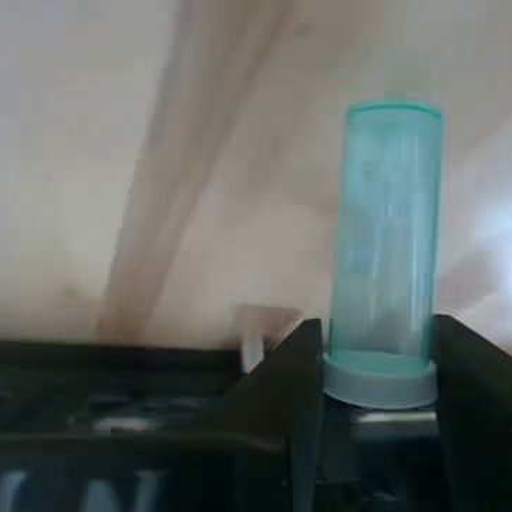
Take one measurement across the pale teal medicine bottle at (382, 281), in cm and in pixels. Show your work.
True size ≈ 6.0 cm
Opposite edges: (379, 407), (387, 101)
Size in pixels = √((387 − 379)² + (407 − 101)²) = 306 px
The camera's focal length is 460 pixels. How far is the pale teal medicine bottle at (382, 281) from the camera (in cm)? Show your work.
Depth = focal length × true size / size in pixels = 460 × 6.0 / 306 = 9.0 cm
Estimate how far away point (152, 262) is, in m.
0.175
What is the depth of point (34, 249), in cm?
15.9
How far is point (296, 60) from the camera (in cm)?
10.4
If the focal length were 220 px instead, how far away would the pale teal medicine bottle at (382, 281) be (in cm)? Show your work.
Depth = focal length × true size / size in pixels = 220 × 6.0 / 306 = 4.3 cm
